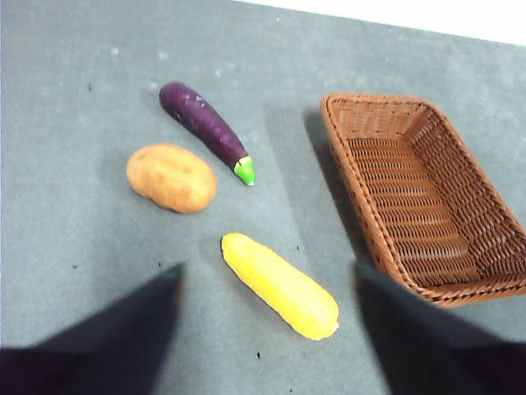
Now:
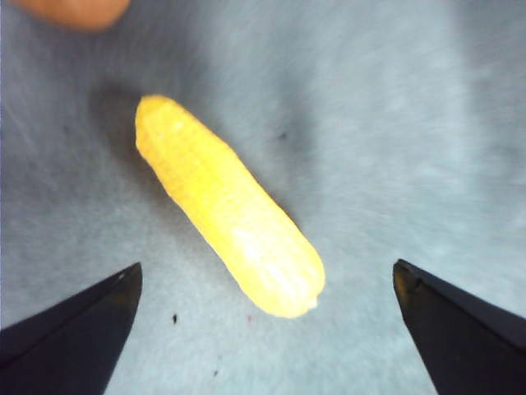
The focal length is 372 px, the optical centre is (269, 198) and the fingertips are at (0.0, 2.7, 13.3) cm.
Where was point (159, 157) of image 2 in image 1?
[237, 257]
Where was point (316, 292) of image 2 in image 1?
[336, 317]
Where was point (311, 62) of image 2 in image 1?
[303, 210]
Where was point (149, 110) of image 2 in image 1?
[228, 238]
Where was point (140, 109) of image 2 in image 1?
[224, 239]
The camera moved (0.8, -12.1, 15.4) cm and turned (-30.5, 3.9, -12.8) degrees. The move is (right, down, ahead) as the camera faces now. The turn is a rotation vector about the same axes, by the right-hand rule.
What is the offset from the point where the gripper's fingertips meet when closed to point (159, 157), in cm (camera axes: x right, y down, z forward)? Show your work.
Same point in image 1: (237, 257)
Lens distortion: small
With the camera's turn undone = (237, 257) rotated by (30.5, -3.9, 12.8) degrees = (218, 40)
Parallax in y = 40 - 157 = -117 px
Pixels from centre = 40 - 198 = -158 px
Depth = (focal length * move down - pixels from centre * move ahead) / parallax = (372 * (-12.1) - (-158) * 15.4) / (-117) = (-4501.2 - (-2433.2)) / (-117) = -2068 / (-117) = 17.7 cm
Right of the camera = (x - centre x) * depth / focal length = (159 - 269) * 17.7 / 372 = -5.2 cm
Down from the camera = (y - centre y) * depth / focal length = (157 - 198) * 17.7 / 372 = -2.0 cm
Offset = (right, down, depth) - fingertips = (-5.2, -2.0, 17.7) - (0.0, 2.7, 13.3) = (-5.2, -4.7, 4.4) cm
If I closed now, would that point be between the fingertips? no
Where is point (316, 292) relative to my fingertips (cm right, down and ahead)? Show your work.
Same point in image 1: (336, 317)
Lens distortion: small
With the camera's turn undone = (336, 317) rotated by (30.5, -3.9, 12.8) degrees = (303, 124)
Parallax in y = 124 - 292 = -168 px
Pixels from centre = 124 - 198 = -74 px
Depth = (focal length * move down - pixels from centre * move ahead) / parallax = (372 * (-12.1) - (-74) * 15.4) / (-168) = (-4501.2 - (-1139.6)) / (-168) = -3361.6 / (-168) = 20.0 cm
Right of the camera = (x - centre x) * depth / focal length = (316 - 269) * 20.0 / 372 = 2.5 cm
Down from the camera = (y - centre y) * depth / focal length = (292 - 198) * 20.0 / 372 = 5.1 cm
Offset = (right, down, depth) - fingertips = (2.5, 5.1, 20.0) - (0.0, 2.7, 13.3) = (2.5, 2.4, 6.7) cm
If I closed now, would that point be between the fingertips? no
